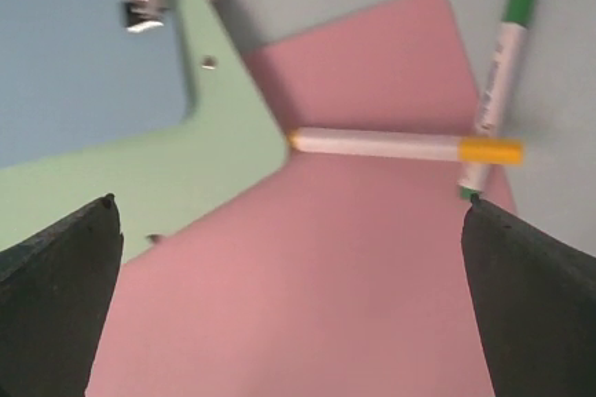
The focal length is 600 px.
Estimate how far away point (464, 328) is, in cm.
31.6
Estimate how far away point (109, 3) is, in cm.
35.7
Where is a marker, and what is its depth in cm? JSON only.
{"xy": [314, 141], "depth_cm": 32.4}
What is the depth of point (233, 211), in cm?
34.6
